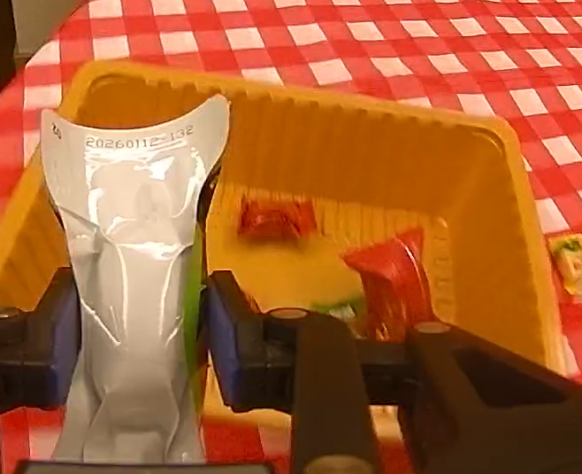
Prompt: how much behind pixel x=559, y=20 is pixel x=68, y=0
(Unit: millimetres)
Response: Approximately 779 millimeters

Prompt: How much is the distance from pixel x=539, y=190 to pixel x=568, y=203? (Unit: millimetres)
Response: Approximately 24 millimeters

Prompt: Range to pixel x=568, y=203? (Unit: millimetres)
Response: Approximately 452 millimeters

